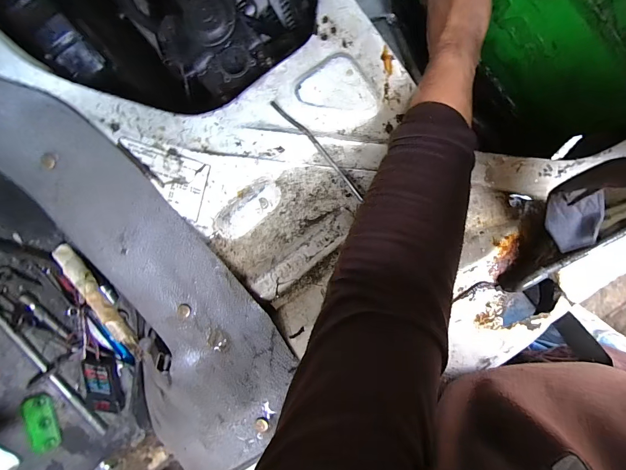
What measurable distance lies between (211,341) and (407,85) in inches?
14.98

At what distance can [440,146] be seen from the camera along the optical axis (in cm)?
29.4

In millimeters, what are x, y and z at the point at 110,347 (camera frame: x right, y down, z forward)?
(-368, 204, 586)

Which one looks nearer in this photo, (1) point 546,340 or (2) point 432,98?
(2) point 432,98

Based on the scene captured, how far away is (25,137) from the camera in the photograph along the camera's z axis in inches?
13.91

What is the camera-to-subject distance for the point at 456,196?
0.31 meters

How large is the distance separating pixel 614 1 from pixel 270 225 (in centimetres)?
38.2

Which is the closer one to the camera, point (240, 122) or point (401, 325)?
point (401, 325)

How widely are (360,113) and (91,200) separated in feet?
1.06

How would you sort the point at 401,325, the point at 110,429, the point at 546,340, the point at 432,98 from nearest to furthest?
the point at 401,325 < the point at 432,98 < the point at 546,340 < the point at 110,429

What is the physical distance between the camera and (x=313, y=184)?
384 mm

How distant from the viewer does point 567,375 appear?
32.1cm

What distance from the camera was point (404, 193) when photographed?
27.6cm

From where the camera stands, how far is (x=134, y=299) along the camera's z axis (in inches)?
15.84

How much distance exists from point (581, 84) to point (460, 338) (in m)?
0.31

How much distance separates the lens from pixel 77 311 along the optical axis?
56.1cm

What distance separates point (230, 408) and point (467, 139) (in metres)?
0.39

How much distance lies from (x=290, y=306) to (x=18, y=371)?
0.52 meters

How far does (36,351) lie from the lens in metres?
0.56

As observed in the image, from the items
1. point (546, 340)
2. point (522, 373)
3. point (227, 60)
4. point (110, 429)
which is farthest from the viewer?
point (110, 429)

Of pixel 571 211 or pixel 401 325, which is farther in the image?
pixel 571 211

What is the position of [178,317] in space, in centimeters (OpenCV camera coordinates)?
(-16.4, 10.0, 39.2)

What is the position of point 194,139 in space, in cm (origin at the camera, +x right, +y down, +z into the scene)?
(-13.2, -10.7, 36.0)
